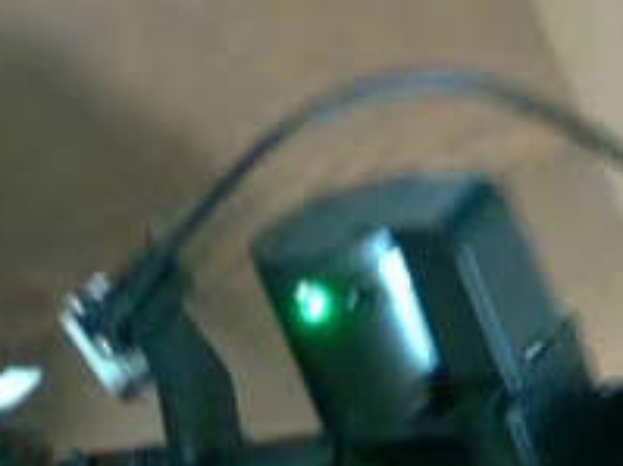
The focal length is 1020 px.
Find the real distance, not the image one, between point (461, 51) and point (248, 76).
A. 6.3 in
B. 16.7 in
C. 27.3 in
D. 10.3 in
Answer:
D
How far apart are point (414, 458) and point (7, 95) in real space, point to point?
A. 11.4 in
B. 3.8 in
C. 6.6 in
Answer:
A
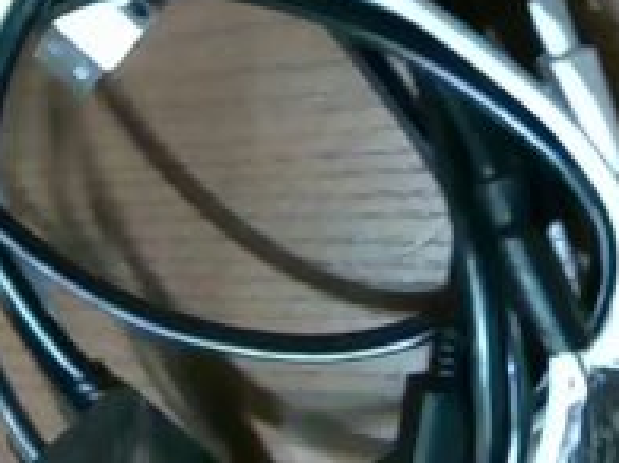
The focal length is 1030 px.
Find the real distance, not the image one, between point (315, 461) and point (77, 87).
A. 4.9 in
B. 2.1 in
C. 1.3 in
D. 3.2 in
Answer:
D
How far apart are point (382, 128) and point (344, 99) in real space, point to point, in inches?
Answer:
0.3 in
